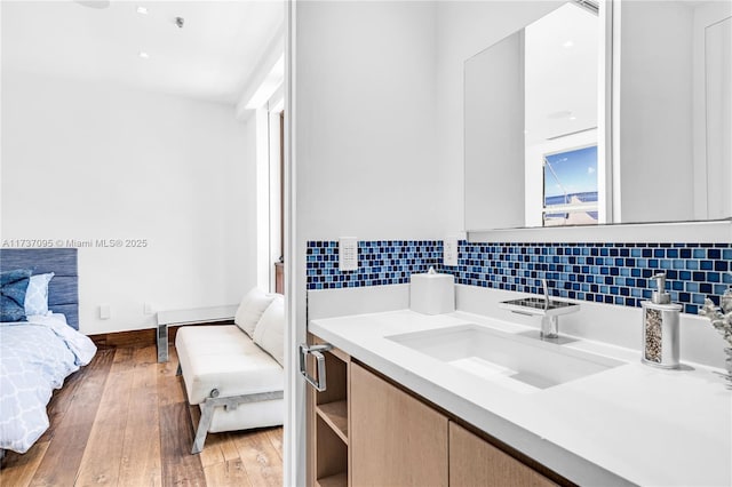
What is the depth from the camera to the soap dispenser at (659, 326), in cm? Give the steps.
Edge pixels: (661, 272), (661, 367)
Physical span across the view ~ 18.7 cm
Apparent span = 367 - 272 = 95 px
Focal length ~ 410 px
Distance from the camera = focal length * physical span / apparent span = 410 * 18.7 / 95 = 80.7 cm
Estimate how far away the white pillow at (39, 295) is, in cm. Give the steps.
Edge pixels: (41, 274), (34, 316)
Physical span across the view ~ 33.5 cm
Apparent span = sqrt((41 - 34)**2 + (316 - 274)**2) = 43 px
Distance from the camera = focal length * physical span / apparent span = 410 * 33.5 / 43 = 319.4 cm
